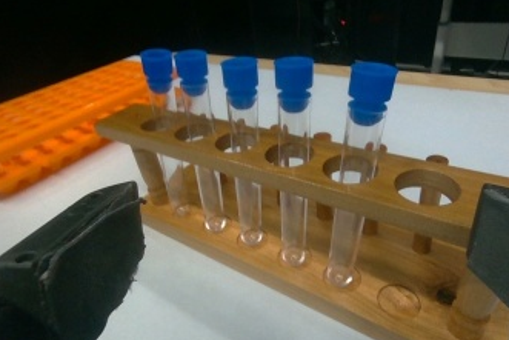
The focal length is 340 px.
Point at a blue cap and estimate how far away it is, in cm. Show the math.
Position in the image: (156, 57)
Edge pixels: (156, 48), (156, 91)
Span in pixels = 91 - 48 = 43 px
Physical span ≈ 2.2 cm
Depth = focal length · physical span / span in pixels = 340 · 2.2 / 43 = 17.4 cm
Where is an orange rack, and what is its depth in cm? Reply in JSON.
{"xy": [11, 142], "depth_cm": 29.7}
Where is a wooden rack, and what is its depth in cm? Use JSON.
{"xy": [399, 305], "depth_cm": 16.4}
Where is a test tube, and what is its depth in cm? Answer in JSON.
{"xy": [372, 74], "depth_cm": 11.4}
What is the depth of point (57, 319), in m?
0.059
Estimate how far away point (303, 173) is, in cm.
14.2
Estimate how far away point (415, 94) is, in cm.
38.7
